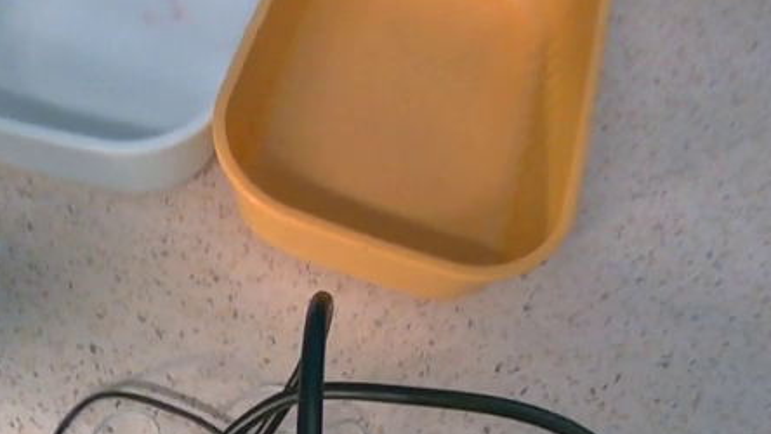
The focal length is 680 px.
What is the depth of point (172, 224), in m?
0.346
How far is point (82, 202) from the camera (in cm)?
34.6
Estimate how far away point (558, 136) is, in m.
0.330
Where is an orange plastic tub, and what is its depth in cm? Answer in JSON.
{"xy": [405, 117], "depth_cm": 37.9}
